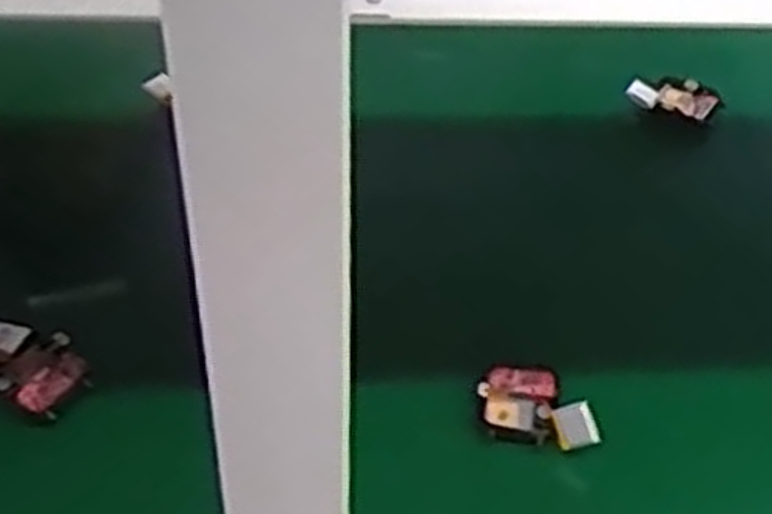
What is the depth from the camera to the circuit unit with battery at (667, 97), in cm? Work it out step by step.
Edges: (628, 84), (720, 107)
Actual size across the line of sight: about 6.1 cm
Size in pixels = sqrt((720 - 628)^2 + (107 - 84)^2) = 95 px
Focal length: about 1160 px
Distance = focal length * actual size / size in pixels = 1160 * 6.1 / 95 = 74.5 cm
